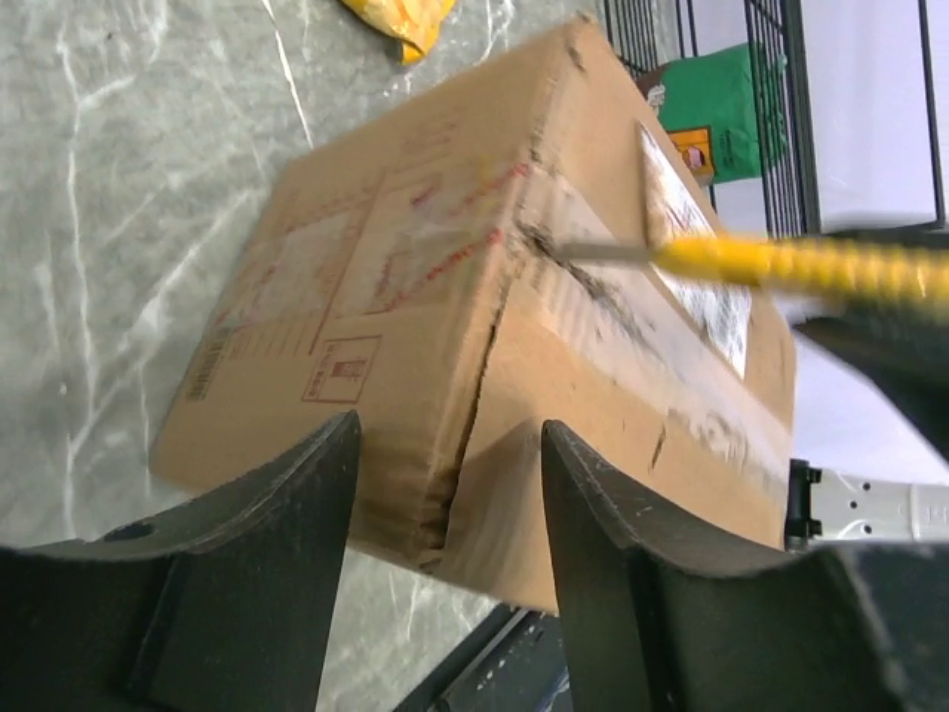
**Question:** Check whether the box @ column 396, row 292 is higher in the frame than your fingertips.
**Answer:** Yes.

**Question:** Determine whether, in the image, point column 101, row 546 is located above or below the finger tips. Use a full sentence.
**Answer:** In the image, point column 101, row 546 is below the finger tips.

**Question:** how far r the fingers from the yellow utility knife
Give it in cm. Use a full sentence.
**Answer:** The yellow utility knife sits 8.9 cm from the gripper's fingertips.

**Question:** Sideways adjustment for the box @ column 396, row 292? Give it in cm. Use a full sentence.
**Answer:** The side offset from the fingertips to the box @ column 396, row 292 works out to 1.7 cm to the left.

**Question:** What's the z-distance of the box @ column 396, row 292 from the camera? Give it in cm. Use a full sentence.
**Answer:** Relative to the camera, the box @ column 396, row 292 sits at a depth of 17.0 cm.

